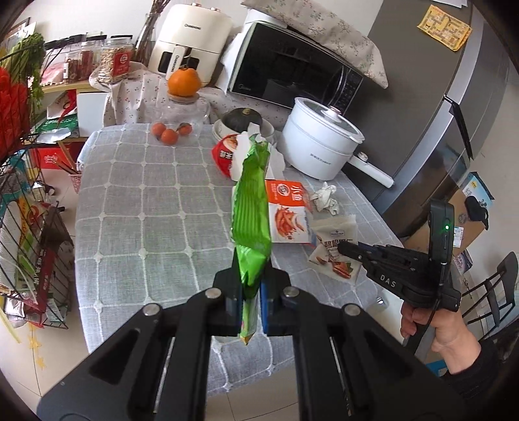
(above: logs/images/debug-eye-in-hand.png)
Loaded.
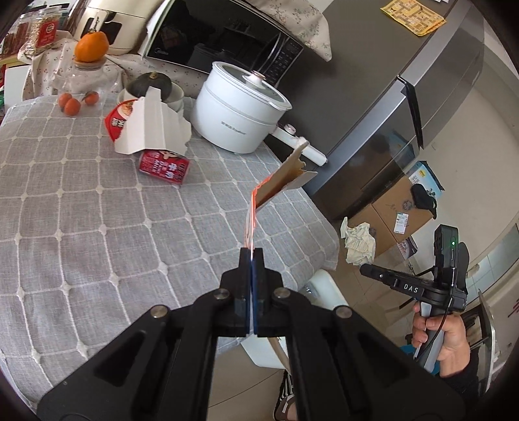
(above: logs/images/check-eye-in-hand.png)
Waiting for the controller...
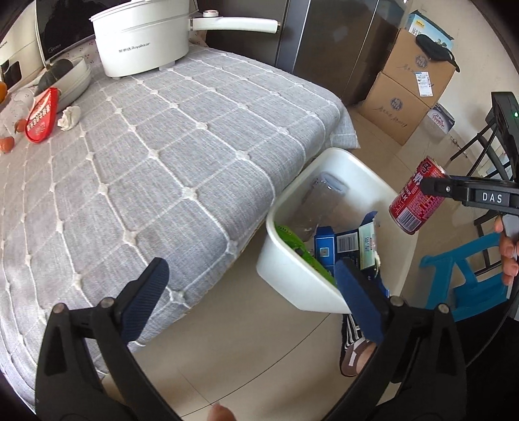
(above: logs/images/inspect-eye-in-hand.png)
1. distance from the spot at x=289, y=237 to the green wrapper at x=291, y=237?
Looks like 4mm.
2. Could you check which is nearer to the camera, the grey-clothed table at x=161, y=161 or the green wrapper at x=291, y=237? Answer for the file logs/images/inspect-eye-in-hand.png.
The grey-clothed table is the nearer one.
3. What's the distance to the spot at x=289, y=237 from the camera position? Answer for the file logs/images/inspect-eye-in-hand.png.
About 272mm from the camera.
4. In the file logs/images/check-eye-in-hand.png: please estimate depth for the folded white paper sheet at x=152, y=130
Roughly 302mm from the viewpoint.
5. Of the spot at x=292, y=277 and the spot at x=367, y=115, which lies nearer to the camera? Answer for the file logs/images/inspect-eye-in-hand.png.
The closer one is the spot at x=292, y=277.
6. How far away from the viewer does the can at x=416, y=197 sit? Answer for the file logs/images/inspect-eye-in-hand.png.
Roughly 165mm from the viewpoint.
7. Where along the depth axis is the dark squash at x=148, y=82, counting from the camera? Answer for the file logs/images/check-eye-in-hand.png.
I'd estimate 340mm.
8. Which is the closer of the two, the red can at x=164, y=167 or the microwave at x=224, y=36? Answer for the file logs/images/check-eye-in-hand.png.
Closer: the red can
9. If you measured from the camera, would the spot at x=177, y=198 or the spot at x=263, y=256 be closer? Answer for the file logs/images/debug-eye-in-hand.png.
Looks like the spot at x=263, y=256.
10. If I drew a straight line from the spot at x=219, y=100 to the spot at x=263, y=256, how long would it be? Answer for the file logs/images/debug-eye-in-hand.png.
Looks like 628mm.
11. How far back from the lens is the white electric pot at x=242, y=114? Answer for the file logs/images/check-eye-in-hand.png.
Roughly 415mm.
